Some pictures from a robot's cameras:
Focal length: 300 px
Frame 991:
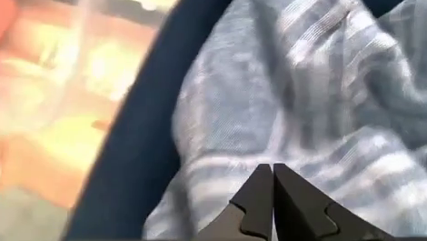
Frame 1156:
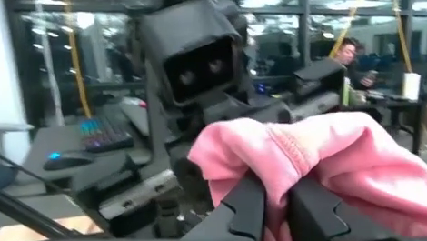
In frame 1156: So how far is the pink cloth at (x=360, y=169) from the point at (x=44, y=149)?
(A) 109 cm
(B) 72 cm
(A)
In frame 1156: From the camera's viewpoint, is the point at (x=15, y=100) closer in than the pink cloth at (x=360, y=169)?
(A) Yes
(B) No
(B)
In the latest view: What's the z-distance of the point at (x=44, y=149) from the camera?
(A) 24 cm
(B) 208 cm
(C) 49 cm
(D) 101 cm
(D)
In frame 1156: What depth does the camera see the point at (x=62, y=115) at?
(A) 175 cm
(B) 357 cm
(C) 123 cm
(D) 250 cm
(B)
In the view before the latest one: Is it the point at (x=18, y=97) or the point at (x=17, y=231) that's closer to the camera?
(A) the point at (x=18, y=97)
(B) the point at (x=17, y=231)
(B)
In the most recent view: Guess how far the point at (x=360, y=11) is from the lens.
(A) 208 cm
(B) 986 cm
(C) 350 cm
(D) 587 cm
(C)
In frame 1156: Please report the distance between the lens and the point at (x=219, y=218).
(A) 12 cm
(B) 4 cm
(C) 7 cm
(C)
